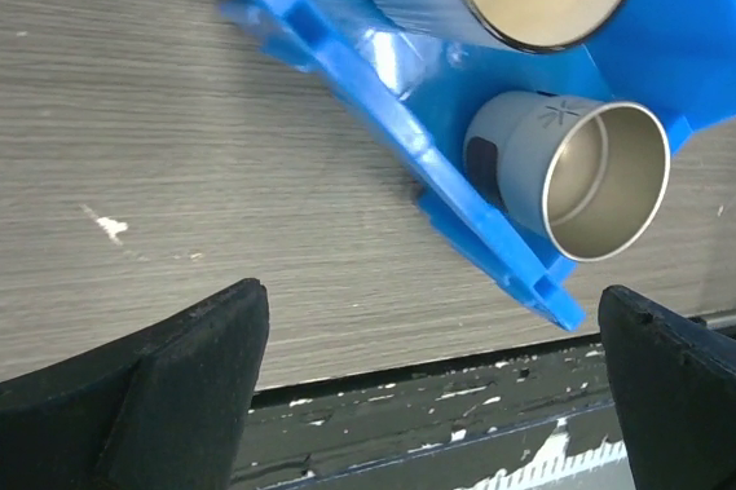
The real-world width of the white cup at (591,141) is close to 10.1 centimeters.
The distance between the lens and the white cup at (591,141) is 28.4 centimeters.
